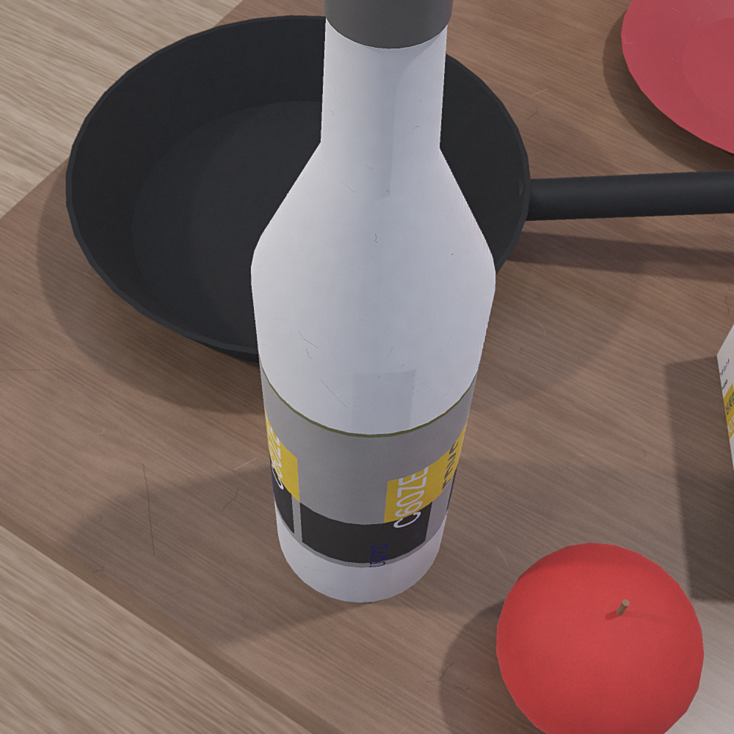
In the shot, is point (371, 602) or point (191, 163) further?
point (191, 163)

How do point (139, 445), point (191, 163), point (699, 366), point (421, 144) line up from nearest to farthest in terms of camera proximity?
point (421, 144) → point (139, 445) → point (699, 366) → point (191, 163)

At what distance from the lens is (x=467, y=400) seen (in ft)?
1.151

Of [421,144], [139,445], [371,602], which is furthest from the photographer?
[139,445]

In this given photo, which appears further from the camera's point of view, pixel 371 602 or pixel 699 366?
pixel 699 366

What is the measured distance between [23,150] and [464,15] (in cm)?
127.8

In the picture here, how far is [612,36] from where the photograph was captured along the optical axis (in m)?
0.670

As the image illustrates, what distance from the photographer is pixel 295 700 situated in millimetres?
433

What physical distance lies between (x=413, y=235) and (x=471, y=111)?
0.325m

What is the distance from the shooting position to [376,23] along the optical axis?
0.227 meters

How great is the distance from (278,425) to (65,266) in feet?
0.810

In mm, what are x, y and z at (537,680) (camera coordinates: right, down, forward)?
(63, 116, 384)

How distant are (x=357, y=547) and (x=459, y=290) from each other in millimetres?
145

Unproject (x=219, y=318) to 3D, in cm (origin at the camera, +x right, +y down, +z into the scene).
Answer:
(-7.6, -2.5, 53.4)

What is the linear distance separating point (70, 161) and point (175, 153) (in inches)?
3.02

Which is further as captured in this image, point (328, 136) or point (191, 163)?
point (191, 163)

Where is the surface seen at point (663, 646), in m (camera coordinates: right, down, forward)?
(0.108, 0.102, 0.378)

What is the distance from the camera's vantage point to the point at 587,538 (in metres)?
0.477

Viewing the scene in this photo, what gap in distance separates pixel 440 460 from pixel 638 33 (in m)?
0.396

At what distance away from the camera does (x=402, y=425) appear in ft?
1.081

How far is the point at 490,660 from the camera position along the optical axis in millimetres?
444

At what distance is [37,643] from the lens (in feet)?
4.280

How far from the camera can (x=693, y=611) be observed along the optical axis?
400 mm
